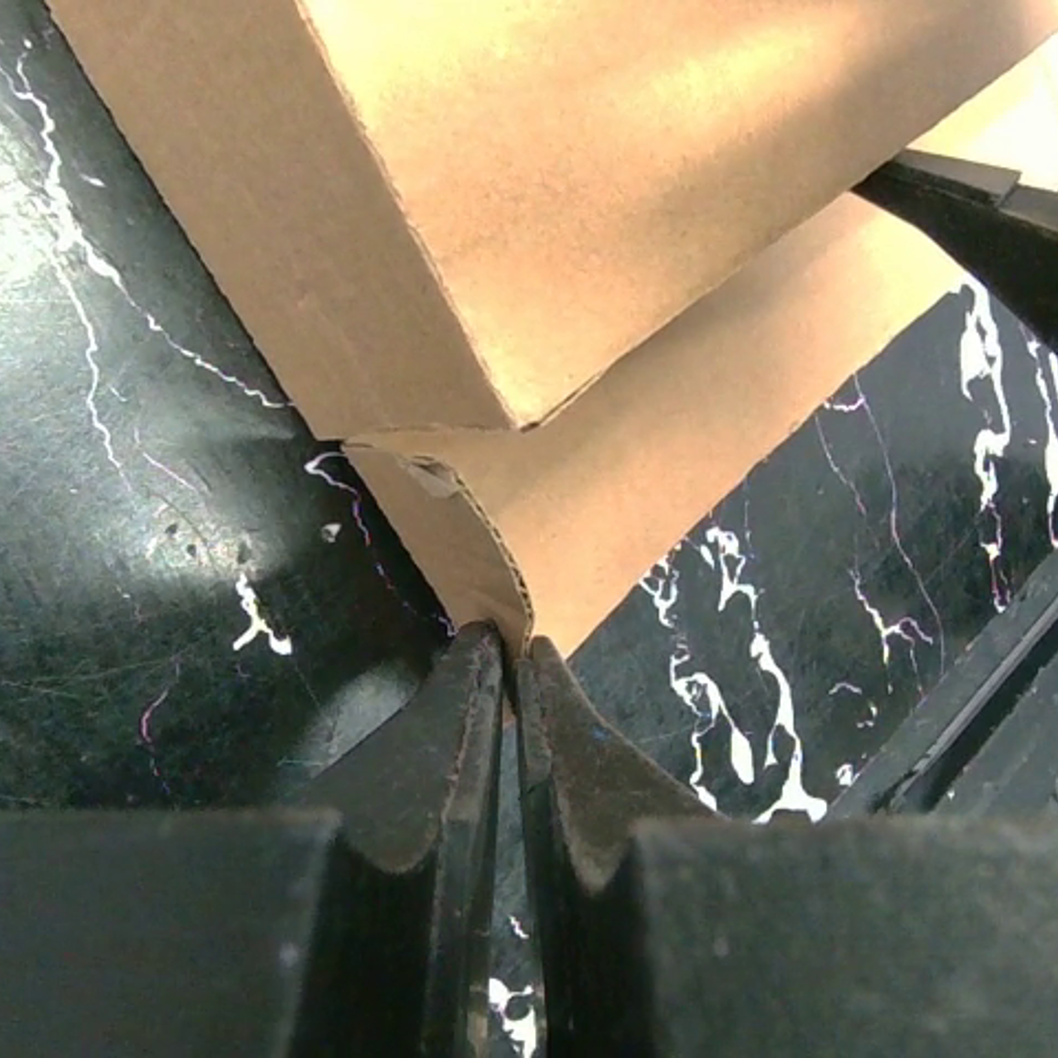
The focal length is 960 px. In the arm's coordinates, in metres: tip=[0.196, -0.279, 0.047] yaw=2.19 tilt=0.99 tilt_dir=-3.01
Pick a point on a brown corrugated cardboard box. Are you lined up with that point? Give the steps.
Brown corrugated cardboard box: pixel (472, 177)
Spot straight below the gripper: (404, 627)
Offset right in the picture ≈ -0.028 m (measured parallel to the ground, though from here the point appears right of the landing spot)
Offset up in the picture ≈ 0.059 m
Picture right, in the arm's axes = (cos(yaw), sin(yaw)) = (cos(2.19), sin(2.19)) = (-0.580, 0.814)
Picture up, in the arm's axes = (-sin(yaw), cos(yaw)) = (-0.814, -0.580)
Move = offset right × picture right + offset up × picture up = -0.028 × (-0.580, 0.814) + 0.059 × (-0.814, -0.580) = (-0.032, -0.057) m
Target = tip + move = (0.196, -0.279) + (-0.032, -0.057) = (0.164, -0.336) m
Length of the move = √((-0.032)² + (-0.057)²) = 0.065 m
Lined up (within 0.02 m)? 0.065 ≥ 0.02, so no
